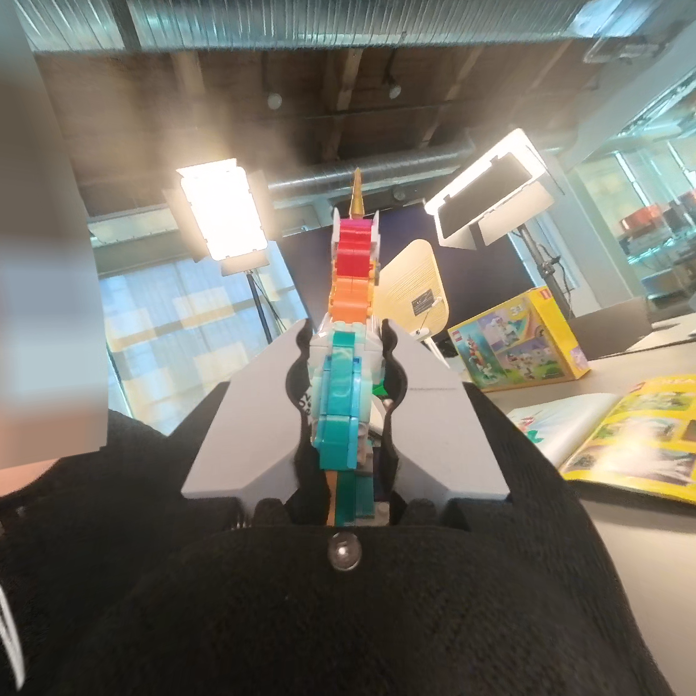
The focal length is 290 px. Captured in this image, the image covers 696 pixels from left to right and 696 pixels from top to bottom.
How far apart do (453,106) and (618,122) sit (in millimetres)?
2357

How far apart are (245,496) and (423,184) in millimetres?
2315

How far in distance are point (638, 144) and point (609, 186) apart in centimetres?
73.4

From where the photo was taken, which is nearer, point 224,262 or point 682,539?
point 682,539

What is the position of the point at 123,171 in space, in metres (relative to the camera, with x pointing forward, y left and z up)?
(2.210, 1.699, 1.334)

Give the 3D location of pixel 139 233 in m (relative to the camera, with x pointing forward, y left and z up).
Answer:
(2.334, 1.665, 0.911)

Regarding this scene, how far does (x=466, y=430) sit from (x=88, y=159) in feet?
10.112

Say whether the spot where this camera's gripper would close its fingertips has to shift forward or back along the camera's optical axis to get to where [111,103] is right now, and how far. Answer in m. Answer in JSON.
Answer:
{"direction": "forward", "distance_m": 1.921}

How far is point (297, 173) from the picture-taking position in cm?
269.7

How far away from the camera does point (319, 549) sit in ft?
0.166

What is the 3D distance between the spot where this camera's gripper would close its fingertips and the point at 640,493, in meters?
0.202

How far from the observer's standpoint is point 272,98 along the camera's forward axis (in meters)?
2.457

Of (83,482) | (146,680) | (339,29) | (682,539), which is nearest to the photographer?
(146,680)

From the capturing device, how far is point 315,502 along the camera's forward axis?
11.8 centimetres

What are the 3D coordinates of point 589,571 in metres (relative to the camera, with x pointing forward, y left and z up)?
(0.051, -0.042, -0.039)

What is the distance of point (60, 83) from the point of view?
186.5 cm

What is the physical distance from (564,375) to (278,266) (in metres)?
3.269

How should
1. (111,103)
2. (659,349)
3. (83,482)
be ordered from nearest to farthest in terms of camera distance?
(83,482) → (659,349) → (111,103)

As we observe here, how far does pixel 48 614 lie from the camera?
6.85 inches

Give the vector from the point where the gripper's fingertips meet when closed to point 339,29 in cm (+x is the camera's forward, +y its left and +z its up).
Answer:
(148.2, 4.7, 177.2)

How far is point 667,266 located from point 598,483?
20.420 feet

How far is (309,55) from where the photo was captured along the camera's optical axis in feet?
7.754

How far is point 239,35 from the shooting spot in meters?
1.464

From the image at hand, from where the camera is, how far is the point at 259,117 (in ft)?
8.640

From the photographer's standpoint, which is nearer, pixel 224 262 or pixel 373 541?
pixel 373 541

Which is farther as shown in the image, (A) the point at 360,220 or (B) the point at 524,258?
(B) the point at 524,258

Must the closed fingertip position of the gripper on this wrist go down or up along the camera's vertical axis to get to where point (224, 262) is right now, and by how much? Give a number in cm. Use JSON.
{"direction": "up", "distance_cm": 30.0}
